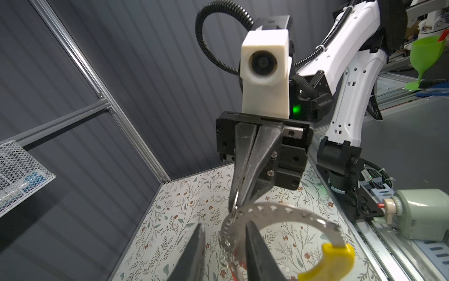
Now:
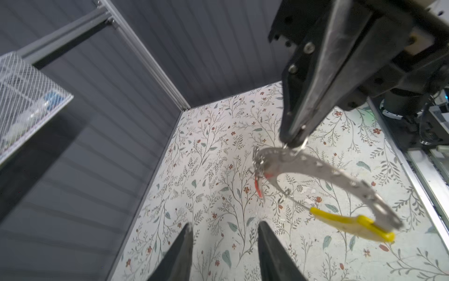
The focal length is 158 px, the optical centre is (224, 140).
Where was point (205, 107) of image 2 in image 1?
[185, 180]
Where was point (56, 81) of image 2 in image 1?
[41, 161]
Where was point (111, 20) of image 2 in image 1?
[109, 108]
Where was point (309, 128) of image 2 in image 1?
moved
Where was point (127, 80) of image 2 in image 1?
[112, 156]
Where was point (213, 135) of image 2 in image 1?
[191, 210]
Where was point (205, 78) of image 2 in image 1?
[186, 154]
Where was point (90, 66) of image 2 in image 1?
[79, 145]
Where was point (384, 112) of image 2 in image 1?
[332, 187]
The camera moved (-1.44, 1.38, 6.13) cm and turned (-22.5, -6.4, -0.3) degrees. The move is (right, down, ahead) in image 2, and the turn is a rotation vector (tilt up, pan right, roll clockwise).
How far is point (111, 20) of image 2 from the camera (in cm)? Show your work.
Same point in image 1: (109, 108)
Lens distortion: small, but non-square pixels can throw off triangulation
Depth by eye ≈ 58.7 cm
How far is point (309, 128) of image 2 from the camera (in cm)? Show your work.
Same point in image 1: it moved, so can't triangulate
Depth by eye ≈ 9.2 cm
